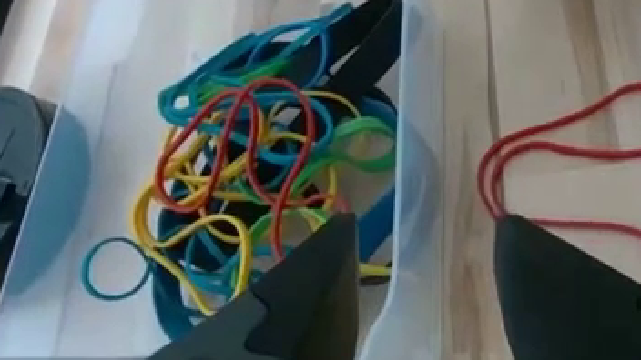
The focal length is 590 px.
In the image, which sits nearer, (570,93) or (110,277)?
(570,93)

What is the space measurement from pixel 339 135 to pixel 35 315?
0.662 ft

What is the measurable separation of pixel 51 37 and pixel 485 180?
327mm

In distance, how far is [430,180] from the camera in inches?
9.24

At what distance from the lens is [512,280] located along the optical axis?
0.305 ft

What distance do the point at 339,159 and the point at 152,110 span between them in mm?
152

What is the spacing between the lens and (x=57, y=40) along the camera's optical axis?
41.0cm

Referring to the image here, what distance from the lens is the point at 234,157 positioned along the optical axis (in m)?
0.246

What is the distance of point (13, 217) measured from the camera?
0.314m

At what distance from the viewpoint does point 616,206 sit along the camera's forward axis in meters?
0.200

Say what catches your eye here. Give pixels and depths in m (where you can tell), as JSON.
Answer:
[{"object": "bin", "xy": [397, 42], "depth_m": 0.236}, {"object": "red band", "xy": [590, 153]}]

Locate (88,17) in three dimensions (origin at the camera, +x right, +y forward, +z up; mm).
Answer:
(-155, 402, 110)

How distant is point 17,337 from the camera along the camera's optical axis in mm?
325

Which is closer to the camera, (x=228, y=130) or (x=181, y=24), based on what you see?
(x=228, y=130)

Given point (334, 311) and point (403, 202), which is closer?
point (334, 311)

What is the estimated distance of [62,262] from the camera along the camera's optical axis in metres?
0.329

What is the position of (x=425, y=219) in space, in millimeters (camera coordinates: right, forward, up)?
(41, 227, -15)

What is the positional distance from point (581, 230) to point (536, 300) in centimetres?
13.5
